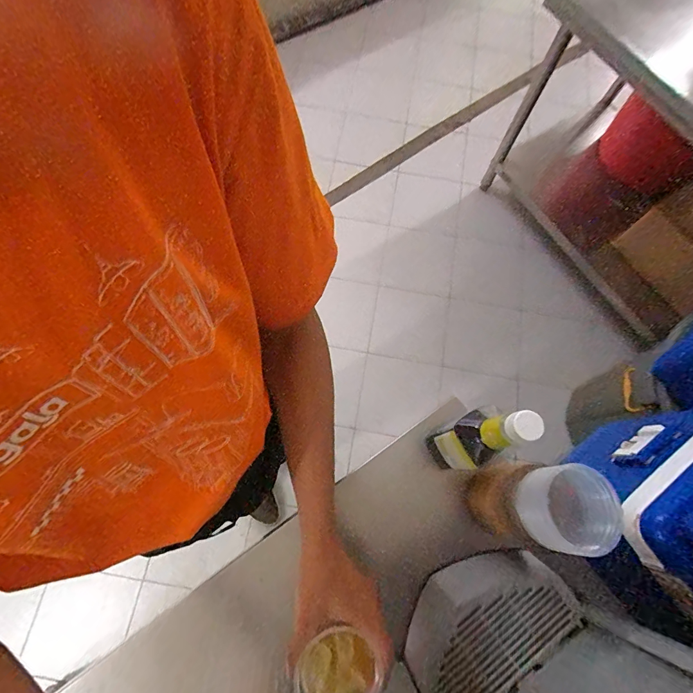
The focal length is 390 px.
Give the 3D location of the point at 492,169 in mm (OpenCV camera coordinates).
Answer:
(638, -777, 1691)

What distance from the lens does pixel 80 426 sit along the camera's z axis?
24.6 cm

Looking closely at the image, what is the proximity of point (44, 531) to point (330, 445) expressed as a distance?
26.2cm

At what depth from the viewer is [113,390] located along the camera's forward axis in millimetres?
244

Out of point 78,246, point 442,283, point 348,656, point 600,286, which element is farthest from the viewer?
point 442,283

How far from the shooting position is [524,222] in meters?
1.57

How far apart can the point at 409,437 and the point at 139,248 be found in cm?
53.9

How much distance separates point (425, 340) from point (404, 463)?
990 millimetres

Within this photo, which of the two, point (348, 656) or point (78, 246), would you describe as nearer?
point (78, 246)

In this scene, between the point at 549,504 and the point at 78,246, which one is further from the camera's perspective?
the point at 549,504

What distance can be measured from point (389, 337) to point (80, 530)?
1.36m

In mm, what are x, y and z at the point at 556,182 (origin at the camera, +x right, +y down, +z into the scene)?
(718, -562, 1319)

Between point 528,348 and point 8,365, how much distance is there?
5.125 ft

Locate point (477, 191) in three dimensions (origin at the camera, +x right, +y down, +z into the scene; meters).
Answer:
(0.599, -0.707, 1.757)

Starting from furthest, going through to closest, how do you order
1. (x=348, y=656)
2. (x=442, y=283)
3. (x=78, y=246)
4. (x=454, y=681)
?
(x=442, y=283)
(x=454, y=681)
(x=348, y=656)
(x=78, y=246)

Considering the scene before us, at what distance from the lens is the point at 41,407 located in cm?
21.7

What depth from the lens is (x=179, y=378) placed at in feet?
0.89

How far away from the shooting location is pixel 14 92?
0.500ft

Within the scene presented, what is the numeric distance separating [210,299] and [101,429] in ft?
0.39

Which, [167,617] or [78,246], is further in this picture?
[167,617]

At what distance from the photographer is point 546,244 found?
1.58 m

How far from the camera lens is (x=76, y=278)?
0.19m

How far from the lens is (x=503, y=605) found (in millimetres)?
501
